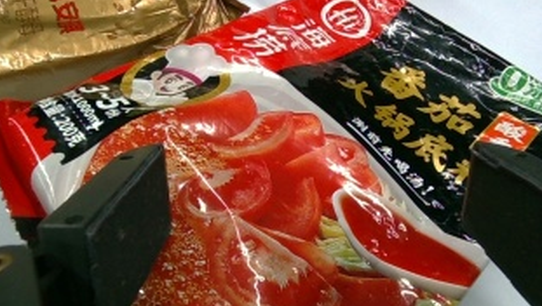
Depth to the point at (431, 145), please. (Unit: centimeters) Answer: Approx. 15.3 cm.
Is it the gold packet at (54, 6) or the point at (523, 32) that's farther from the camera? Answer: The point at (523, 32).
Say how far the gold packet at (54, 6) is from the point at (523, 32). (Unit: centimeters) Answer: Approx. 28.6 cm.
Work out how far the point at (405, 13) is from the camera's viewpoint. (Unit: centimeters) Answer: Approx. 19.3 cm.
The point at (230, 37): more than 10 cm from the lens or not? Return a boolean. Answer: True
